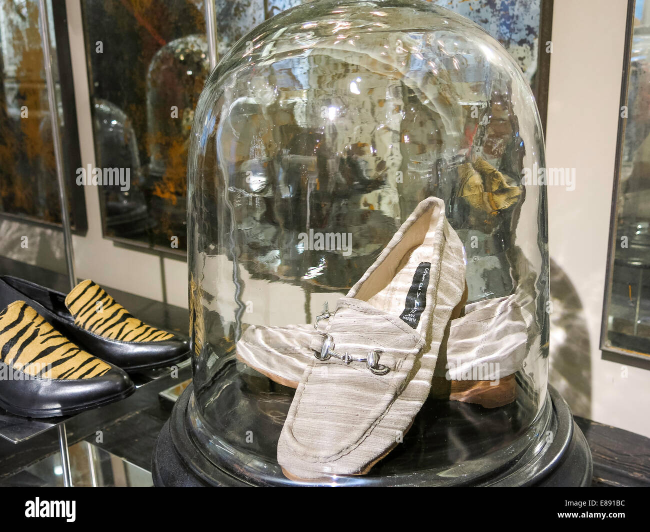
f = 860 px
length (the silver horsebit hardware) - 62 mm.
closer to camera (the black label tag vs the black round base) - The black round base.
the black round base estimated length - 329 mm.
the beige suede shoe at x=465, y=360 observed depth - 685 mm.
